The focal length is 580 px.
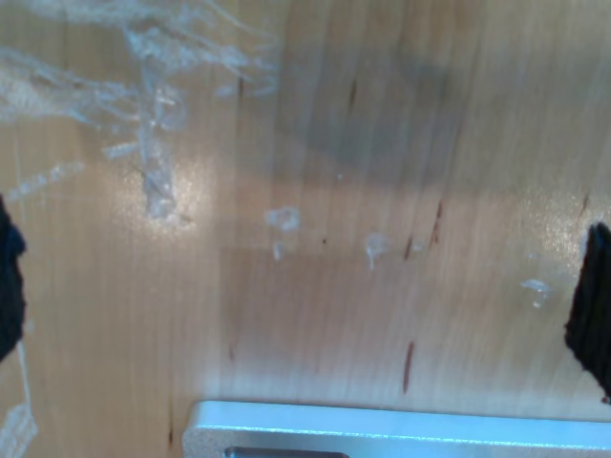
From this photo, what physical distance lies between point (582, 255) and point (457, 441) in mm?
53

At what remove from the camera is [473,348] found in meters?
0.131

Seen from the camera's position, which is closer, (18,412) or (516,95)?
(516,95)

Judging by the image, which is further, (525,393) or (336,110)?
(525,393)

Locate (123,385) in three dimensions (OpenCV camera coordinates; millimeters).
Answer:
(-45, 38, 140)

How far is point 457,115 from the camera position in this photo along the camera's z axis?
0.340 ft

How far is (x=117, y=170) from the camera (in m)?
0.111

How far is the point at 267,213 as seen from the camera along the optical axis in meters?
0.115

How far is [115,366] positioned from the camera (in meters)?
0.136

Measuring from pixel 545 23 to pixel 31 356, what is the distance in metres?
0.127

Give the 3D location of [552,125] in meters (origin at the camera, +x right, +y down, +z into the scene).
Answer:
(0.043, -0.018, 0.104)

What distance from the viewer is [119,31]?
9.8 centimetres

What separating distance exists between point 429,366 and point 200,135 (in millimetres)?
74

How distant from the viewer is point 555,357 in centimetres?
13.2

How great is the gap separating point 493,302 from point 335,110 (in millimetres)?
55

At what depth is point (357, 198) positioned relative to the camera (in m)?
0.113

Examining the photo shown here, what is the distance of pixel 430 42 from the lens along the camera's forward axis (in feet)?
0.320

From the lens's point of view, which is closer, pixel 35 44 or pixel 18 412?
pixel 35 44

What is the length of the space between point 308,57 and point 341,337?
63 millimetres

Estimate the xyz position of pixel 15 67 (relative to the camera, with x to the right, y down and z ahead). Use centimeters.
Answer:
(-5.1, -2.8, 10.1)
